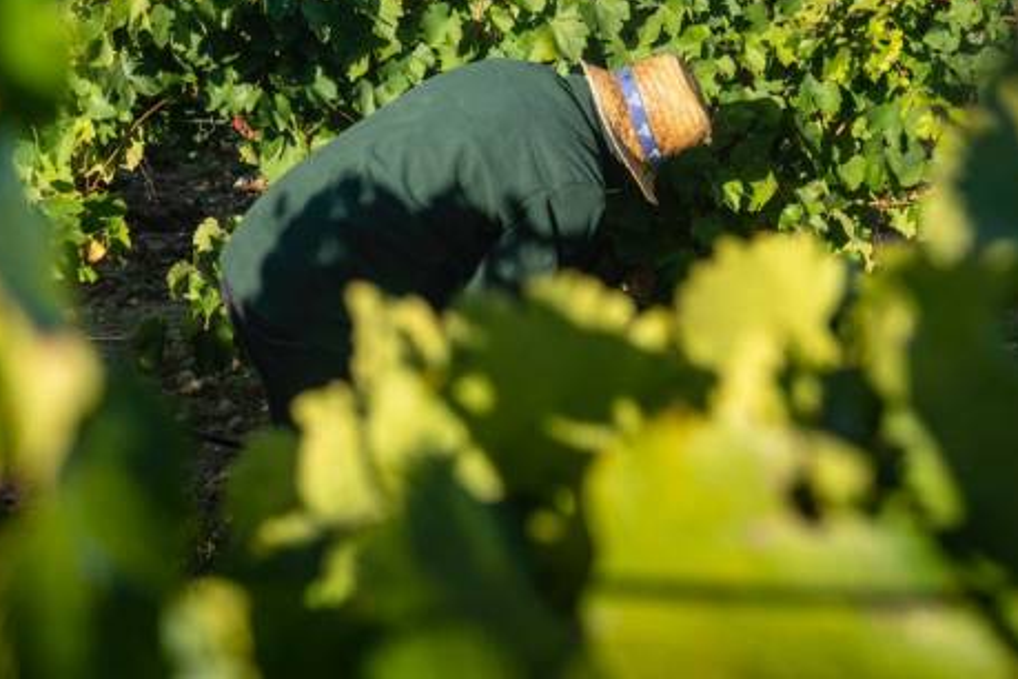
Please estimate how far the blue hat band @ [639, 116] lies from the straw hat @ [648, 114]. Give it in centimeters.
1.7 cm
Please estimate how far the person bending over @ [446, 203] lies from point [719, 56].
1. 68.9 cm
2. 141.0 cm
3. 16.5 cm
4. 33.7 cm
2
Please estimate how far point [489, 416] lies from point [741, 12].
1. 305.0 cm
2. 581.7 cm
1
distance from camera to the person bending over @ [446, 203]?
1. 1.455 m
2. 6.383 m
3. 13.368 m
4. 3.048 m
4
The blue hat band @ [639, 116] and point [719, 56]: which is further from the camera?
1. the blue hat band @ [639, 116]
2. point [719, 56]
2
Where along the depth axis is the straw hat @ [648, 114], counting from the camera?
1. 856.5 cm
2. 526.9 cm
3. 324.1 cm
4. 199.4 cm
3
